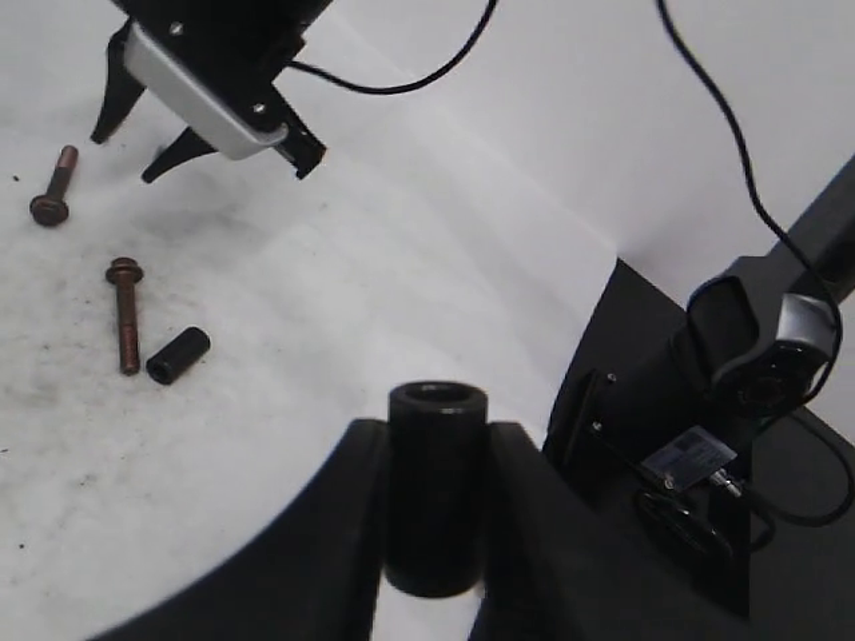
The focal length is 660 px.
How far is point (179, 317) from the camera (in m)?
0.400
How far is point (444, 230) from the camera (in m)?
0.611
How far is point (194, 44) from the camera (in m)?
0.302
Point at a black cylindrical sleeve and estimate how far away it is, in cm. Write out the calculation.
Position in the image: (437, 496)
Endpoints: (435, 597), (439, 381)
Span in pixels = √((439 − 435)² + (597 − 381)²) = 216 px
Real span ≈ 3.6 cm
Distance = focal length × real span ÷ span in pixels = 660 × 3.6 ÷ 216 = 11.0 cm
